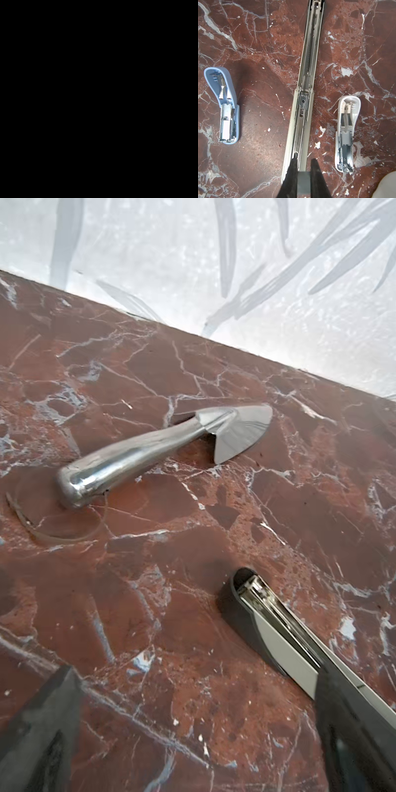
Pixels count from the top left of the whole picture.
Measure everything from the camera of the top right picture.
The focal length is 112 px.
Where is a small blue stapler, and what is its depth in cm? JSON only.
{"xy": [225, 104], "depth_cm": 17.1}
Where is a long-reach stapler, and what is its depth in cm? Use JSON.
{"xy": [307, 85], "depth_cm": 16.4}
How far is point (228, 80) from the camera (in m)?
0.150
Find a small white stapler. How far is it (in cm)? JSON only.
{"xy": [347, 133], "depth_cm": 16.8}
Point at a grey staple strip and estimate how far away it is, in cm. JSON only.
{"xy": [303, 178], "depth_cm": 7.8}
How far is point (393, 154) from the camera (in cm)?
18.1
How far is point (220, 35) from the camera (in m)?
0.196
